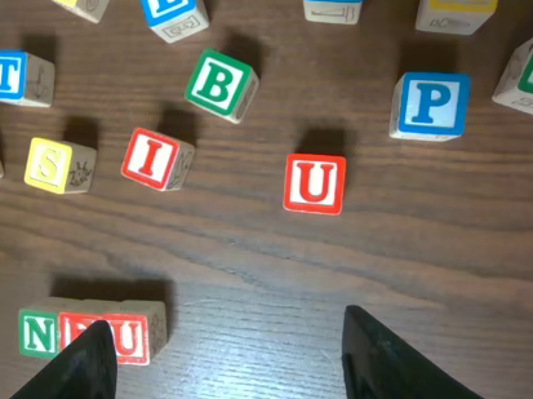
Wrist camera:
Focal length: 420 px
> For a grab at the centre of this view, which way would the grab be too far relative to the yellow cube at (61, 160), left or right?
Right.
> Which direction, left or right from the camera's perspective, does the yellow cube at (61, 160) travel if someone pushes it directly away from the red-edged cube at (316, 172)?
Left.
